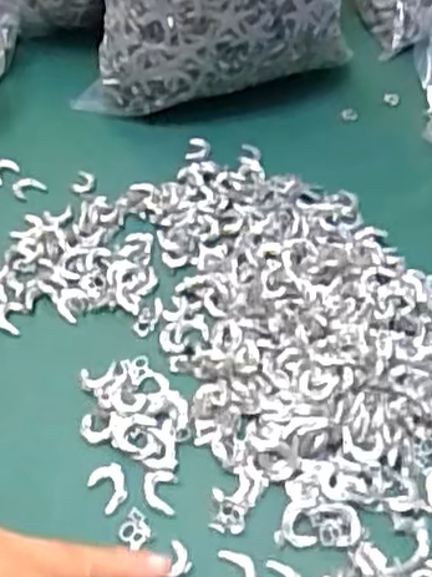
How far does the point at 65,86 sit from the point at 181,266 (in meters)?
0.187

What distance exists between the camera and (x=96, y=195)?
0.477m

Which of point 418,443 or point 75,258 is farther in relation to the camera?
point 75,258

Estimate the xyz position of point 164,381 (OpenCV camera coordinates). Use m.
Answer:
(-0.024, 0.043, 0.394)

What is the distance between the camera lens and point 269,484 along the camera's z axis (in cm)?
36.5

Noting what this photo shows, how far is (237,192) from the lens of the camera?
0.481m

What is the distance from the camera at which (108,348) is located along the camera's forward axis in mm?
407

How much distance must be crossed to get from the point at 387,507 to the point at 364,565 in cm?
2.8

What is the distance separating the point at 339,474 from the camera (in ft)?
1.186

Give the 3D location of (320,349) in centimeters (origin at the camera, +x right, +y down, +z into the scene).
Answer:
(4.9, 2.8, 39.5)

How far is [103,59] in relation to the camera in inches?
19.86

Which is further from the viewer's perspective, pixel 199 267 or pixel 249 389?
pixel 199 267

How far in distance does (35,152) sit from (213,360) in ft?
0.627

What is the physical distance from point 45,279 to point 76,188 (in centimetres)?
7.5

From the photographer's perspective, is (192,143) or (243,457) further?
(192,143)

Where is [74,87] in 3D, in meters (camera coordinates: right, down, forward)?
(-0.099, -0.139, 0.549)

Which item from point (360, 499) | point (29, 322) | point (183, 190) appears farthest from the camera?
point (183, 190)

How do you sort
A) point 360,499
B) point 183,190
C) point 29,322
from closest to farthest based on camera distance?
1. point 360,499
2. point 29,322
3. point 183,190

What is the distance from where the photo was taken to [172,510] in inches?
14.03

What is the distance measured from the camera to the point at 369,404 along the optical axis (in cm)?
38.0

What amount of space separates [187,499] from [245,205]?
181mm

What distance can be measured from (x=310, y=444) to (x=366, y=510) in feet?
0.112

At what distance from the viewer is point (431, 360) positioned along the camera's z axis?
39.8 centimetres
